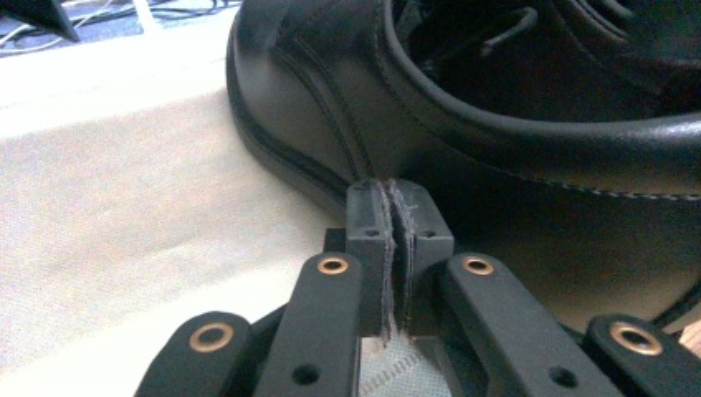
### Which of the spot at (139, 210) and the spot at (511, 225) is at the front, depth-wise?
The spot at (511, 225).

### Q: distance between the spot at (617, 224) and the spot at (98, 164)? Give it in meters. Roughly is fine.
0.21m.

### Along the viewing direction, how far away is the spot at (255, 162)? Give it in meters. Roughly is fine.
0.18m.

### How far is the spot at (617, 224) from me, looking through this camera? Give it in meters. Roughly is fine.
0.08m.

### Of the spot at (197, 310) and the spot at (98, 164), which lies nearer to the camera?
The spot at (197, 310).

